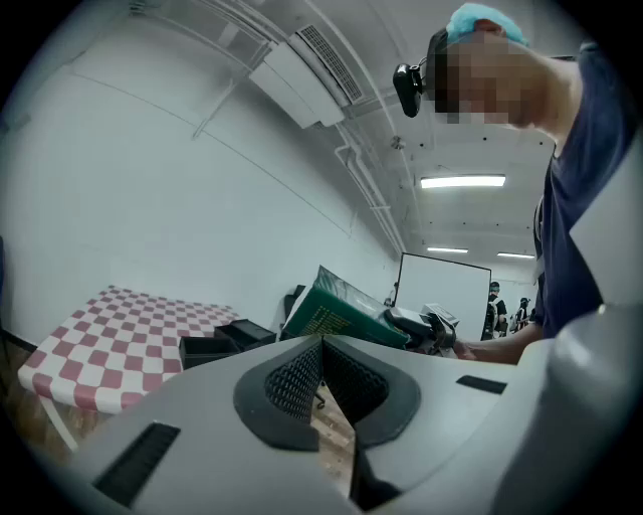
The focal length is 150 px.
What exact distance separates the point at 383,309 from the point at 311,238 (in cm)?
178.9

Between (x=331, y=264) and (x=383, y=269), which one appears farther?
(x=383, y=269)

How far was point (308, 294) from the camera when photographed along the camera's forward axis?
0.546ft

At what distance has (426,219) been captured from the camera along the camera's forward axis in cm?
374.4

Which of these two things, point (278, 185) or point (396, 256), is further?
point (396, 256)

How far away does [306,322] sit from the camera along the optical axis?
0.171 m

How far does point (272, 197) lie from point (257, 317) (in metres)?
1.255

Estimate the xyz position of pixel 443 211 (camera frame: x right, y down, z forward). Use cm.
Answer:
(308.4, -117.2, 312.9)

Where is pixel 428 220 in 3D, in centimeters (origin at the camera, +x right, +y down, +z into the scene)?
(305.6, -106.6, 373.4)

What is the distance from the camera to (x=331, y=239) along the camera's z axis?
2265mm

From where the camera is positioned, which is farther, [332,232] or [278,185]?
[332,232]

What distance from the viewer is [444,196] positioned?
267.1 centimetres

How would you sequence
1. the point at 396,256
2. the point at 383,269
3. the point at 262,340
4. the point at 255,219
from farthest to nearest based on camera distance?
1. the point at 396,256
2. the point at 383,269
3. the point at 255,219
4. the point at 262,340

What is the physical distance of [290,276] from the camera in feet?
5.741

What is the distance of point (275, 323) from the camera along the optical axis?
1.618 metres

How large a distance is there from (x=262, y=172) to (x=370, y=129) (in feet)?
6.153

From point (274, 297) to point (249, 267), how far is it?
1.483 ft

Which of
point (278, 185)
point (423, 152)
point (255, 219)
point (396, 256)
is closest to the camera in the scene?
point (255, 219)

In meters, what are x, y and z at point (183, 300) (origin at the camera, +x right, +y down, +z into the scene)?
(-1.082, 0.331, 0.927)

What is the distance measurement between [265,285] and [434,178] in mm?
2483

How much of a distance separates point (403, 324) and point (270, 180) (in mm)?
1664

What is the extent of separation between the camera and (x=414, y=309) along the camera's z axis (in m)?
1.423

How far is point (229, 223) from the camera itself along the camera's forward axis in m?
1.186
